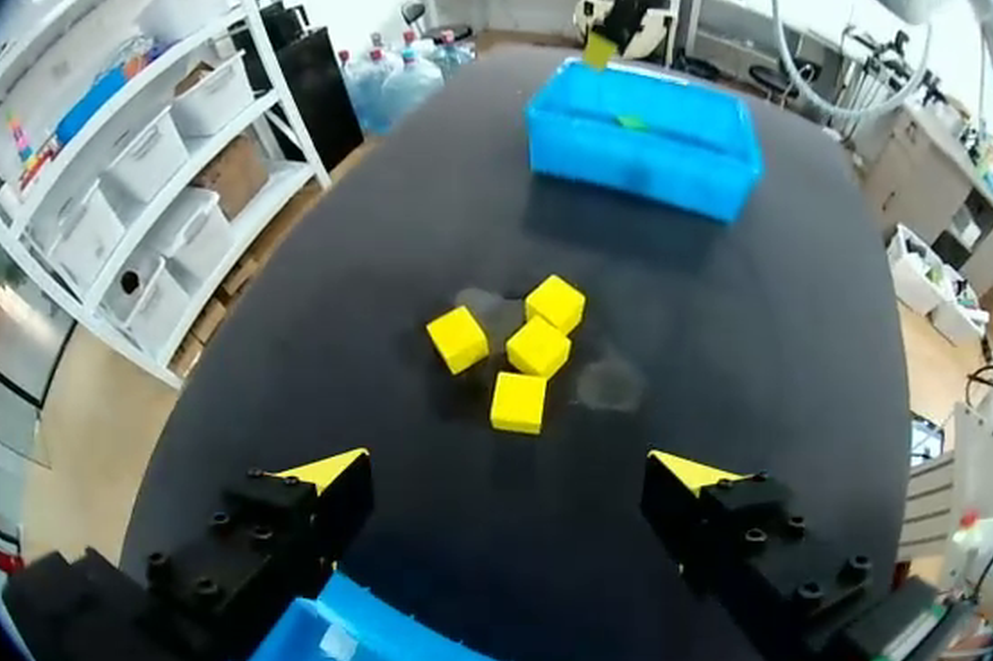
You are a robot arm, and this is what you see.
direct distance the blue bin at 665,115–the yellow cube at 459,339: 380 mm
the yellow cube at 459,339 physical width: 31 mm
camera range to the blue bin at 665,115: 391 mm
